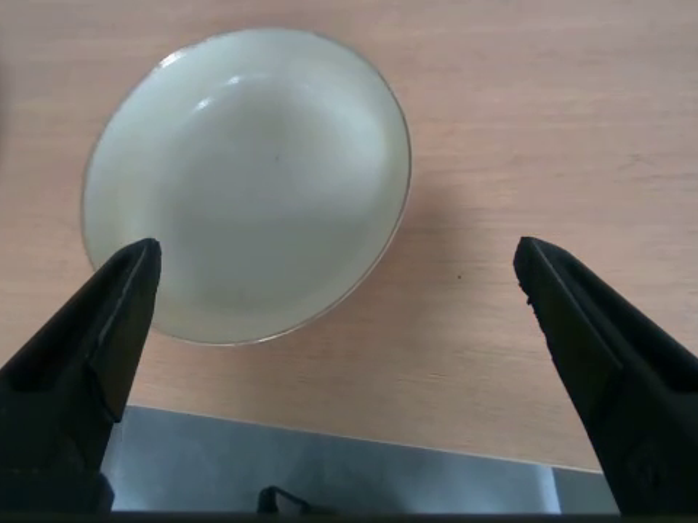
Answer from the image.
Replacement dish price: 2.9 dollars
[request] Depth reading at the spot at pixel (522, 400), in inches? Number only.
[reply] 7.6
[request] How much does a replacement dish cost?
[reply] 2.9 dollars
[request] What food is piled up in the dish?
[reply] None, the dish is empty.
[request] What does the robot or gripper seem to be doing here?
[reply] It seems to be reaching toward a dish on a table, perhaps to pick it up.
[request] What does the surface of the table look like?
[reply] It has a light brown, wood-like grain.
